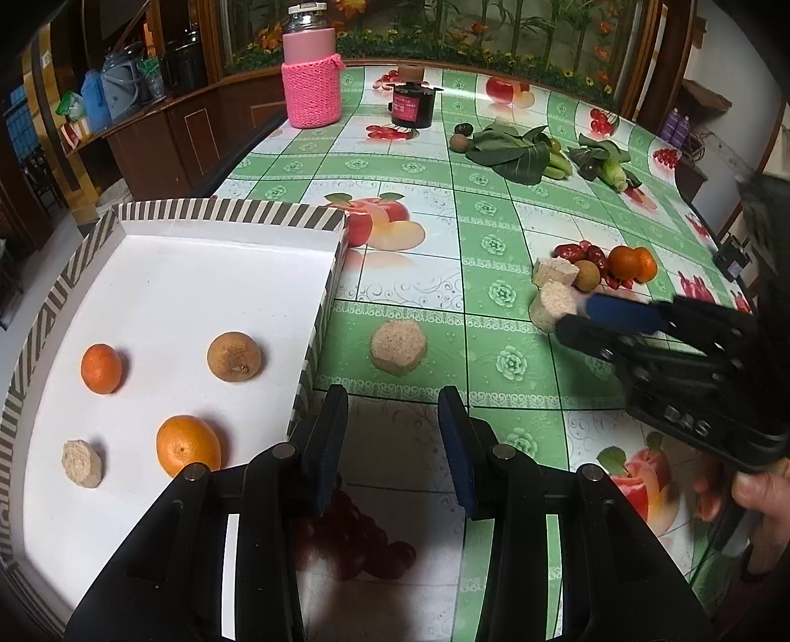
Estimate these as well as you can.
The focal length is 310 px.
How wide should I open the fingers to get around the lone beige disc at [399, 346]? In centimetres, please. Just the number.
3.1
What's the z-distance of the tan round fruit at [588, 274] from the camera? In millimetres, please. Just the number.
191
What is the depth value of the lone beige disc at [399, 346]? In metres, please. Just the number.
0.159
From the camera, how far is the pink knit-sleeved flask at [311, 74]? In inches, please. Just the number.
10.9
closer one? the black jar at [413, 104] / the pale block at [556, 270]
pale block
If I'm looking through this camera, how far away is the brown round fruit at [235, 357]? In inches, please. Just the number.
5.3
